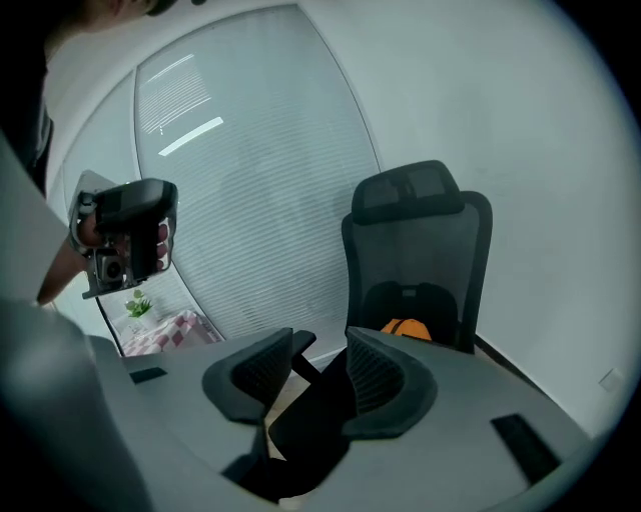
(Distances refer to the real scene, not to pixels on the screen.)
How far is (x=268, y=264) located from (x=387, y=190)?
55.4 centimetres

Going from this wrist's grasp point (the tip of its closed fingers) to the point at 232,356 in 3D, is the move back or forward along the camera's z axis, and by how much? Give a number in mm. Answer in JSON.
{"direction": "back", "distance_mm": 57}

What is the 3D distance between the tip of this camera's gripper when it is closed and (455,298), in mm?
468

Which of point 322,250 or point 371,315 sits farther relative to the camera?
point 322,250

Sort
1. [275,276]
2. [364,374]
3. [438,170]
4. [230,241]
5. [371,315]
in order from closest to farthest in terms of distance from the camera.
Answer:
[364,374], [438,170], [371,315], [230,241], [275,276]

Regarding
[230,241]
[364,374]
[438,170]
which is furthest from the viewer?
[230,241]

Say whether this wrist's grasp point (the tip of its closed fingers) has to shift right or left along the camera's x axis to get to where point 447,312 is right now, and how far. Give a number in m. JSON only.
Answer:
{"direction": "right", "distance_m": 0.380}

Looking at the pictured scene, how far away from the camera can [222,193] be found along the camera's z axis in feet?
1.738

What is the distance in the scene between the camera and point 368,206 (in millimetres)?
504

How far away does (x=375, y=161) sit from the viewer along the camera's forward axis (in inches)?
23.76

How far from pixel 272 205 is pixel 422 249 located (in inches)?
22.30

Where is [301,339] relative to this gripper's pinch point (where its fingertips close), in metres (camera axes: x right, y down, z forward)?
(-0.050, 0.222, 0.338)

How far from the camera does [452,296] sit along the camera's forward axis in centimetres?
34.9

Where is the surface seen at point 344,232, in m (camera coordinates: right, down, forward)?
(0.100, -0.087, 0.618)

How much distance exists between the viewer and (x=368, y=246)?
55.2cm

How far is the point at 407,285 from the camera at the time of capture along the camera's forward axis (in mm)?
446

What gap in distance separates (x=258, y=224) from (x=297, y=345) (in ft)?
1.560

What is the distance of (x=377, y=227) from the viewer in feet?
1.738

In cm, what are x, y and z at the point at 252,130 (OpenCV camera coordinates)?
(-26.9, -49.5, 48.1)

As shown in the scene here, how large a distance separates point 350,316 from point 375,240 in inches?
12.01

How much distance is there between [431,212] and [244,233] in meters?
0.683

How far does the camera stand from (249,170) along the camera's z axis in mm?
527

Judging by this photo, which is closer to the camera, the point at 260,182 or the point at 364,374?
the point at 364,374

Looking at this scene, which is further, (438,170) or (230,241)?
(230,241)

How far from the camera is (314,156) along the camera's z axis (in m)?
0.559

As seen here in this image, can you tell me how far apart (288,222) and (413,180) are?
0.481 metres

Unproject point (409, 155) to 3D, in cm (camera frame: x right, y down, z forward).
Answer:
(39.2, -43.2, 54.1)
